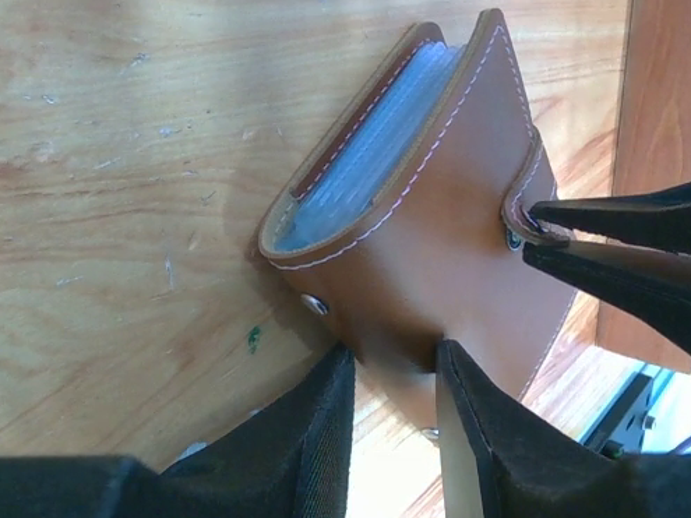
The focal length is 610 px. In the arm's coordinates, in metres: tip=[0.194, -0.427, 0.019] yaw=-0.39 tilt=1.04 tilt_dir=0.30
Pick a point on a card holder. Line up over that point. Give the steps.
Card holder: at (411, 274)
Spot straight below the gripper: (395, 351)
Gap right in the image ~ -0.012 m, after correcting for the viewing angle (in raw pixels, the point is right of the landing spot)
Gap up in the image ~ 0.026 m
Image right, in the arm's axes = (cos(yaw), sin(yaw)) = (cos(-0.39), sin(-0.39)) = (0.925, -0.380)
Image up, in the arm's axes = (-sin(yaw), cos(yaw)) = (0.380, 0.925)
Move = gap right * image right + gap up * image up = -0.012 * (0.925, -0.380) + 0.026 * (0.380, 0.925) = (-0.001, 0.029) m
Goal = tip + move = (0.194, -0.427) + (-0.001, 0.029) = (0.193, -0.398) m
Length of the move = sqrt((-0.001)**2 + 0.029**2) = 0.029 m
Lined up already (within 0.02 m)? 0.029 >= 0.02, so no
